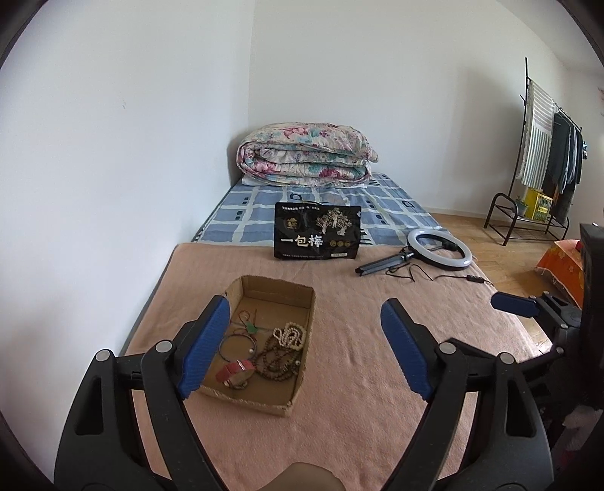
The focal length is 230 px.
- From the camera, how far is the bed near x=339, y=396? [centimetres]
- Estimated at 31.5 cm.
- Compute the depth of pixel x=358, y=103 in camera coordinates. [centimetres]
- The depth is 141.8 cm.
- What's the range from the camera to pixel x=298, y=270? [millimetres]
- Roughly 601 mm from the viewpoint.
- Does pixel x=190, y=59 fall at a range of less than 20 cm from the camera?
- No.
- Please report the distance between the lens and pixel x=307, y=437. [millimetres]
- 252 mm, roughly.
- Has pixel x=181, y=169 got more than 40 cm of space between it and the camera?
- Yes.
